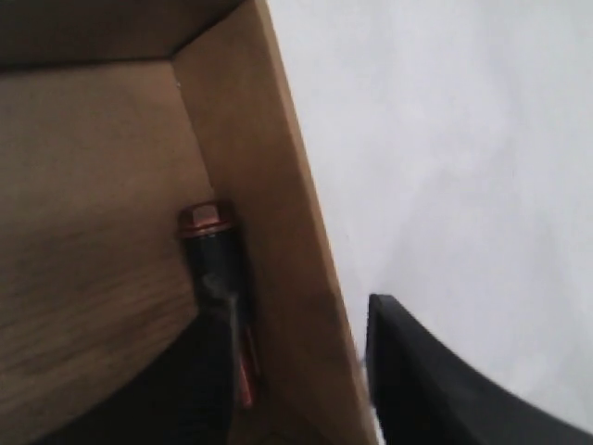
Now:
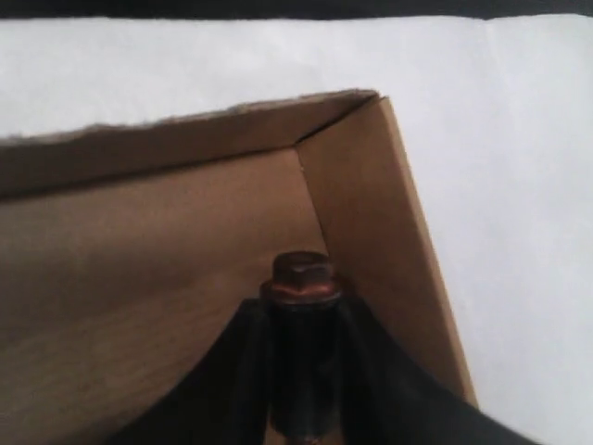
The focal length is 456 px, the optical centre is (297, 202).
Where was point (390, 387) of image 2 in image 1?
on the gripper
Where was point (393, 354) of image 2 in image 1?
on the gripper
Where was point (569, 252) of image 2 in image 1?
[459, 193]
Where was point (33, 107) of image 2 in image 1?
out of view
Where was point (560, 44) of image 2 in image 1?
out of view
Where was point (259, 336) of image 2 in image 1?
on the gripper
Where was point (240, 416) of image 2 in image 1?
on the gripper
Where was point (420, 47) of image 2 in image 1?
out of view
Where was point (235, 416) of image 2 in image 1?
on the gripper
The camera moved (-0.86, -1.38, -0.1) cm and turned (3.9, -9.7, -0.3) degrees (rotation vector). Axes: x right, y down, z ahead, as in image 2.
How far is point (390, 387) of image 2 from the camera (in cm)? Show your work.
Match in image 1: it moves with the camera, so can't triangulate
Depth by eye ≈ 7.5 cm
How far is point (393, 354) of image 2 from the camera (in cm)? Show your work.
Match in image 1: it moves with the camera, so can't triangulate
Depth by eye ≈ 8.6 cm
